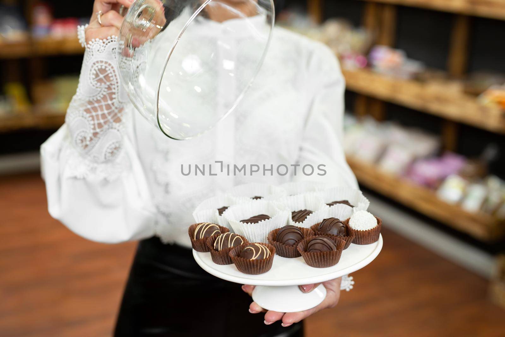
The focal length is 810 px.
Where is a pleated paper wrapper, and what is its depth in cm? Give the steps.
Position in the image: (259, 227)
Opposite edges: (226, 219), (289, 218)
Span in pixels = √((289 − 226)² + (219 − 218)²) = 63 px
True span ≈ 7.3 cm
Distance from the camera = focal length × true span ÷ span in pixels = 810 × 7.3 ÷ 63 = 93.9 cm
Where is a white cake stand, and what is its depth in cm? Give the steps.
Position in the image: (291, 277)
Opposite edges: (208, 272), (377, 254)
Span in pixels = √((377 − 208)² + (272 − 254)²) = 170 px
True span ≈ 18.8 cm
Distance from the camera = focal length × true span ÷ span in pixels = 810 × 18.8 ÷ 170 = 89.6 cm
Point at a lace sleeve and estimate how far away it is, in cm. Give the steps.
Position in the image: (97, 102)
Opposite edges: (96, 162), (99, 40)
Span in pixels = √((99 − 96)² + (162 − 40)²) = 122 px
True span ≈ 15.2 cm
Distance from the camera = focal length × true span ÷ span in pixels = 810 × 15.2 ÷ 122 = 100.9 cm
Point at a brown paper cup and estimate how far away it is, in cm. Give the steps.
Position in the image: (321, 255)
Opposite edges: (300, 253), (341, 252)
Span in pixels = √((341 − 300)² + (253 − 252)²) = 41 px
True span ≈ 4.5 cm
Distance from the camera = focal length × true span ÷ span in pixels = 810 × 4.5 ÷ 41 = 88.9 cm
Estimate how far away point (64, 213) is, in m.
1.086
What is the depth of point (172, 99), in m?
0.886
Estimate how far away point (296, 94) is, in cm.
115.7
